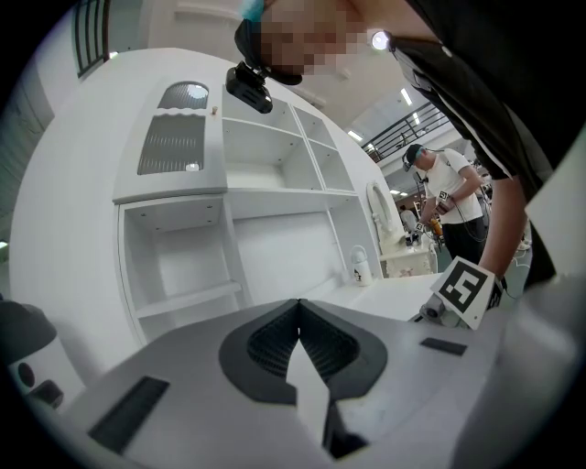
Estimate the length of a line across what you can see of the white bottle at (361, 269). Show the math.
Actual span ≈ 22.0 cm
Opposite edges: (355, 245), (365, 285)
Span in pixels = sqrt((365 - 355)^2 + (285 - 245)^2) = 41 px
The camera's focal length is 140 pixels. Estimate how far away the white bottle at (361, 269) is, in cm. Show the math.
Depth = focal length * actual span / span in pixels = 140 * 22.0 / 41 = 75.1 cm
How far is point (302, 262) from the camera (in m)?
0.742
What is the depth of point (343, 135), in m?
1.686
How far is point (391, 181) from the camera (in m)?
4.140
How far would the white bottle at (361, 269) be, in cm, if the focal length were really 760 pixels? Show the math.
Depth = focal length * actual span / span in pixels = 760 * 22.0 / 41 = 407.8 cm
